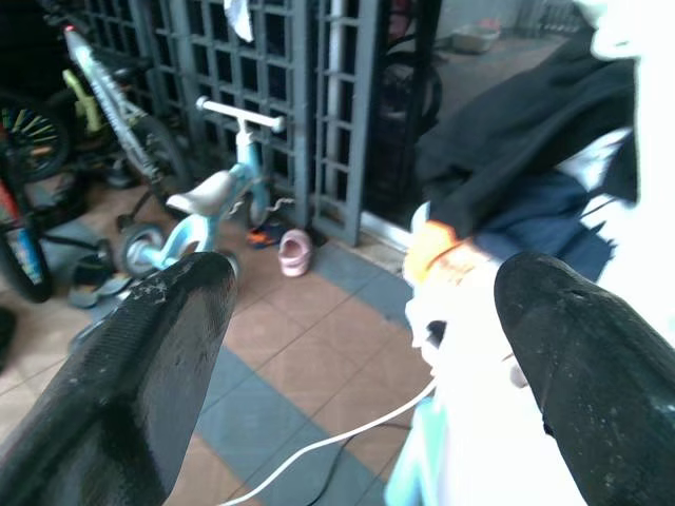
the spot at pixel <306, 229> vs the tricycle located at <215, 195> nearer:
tricycle located at <215, 195>
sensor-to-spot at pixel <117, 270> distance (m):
1.22
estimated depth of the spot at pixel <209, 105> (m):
1.28
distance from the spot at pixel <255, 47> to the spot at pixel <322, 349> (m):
0.90
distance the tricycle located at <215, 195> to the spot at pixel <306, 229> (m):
0.36
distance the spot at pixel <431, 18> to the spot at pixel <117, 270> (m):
1.11
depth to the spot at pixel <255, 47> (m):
1.28
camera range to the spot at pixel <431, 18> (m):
1.15
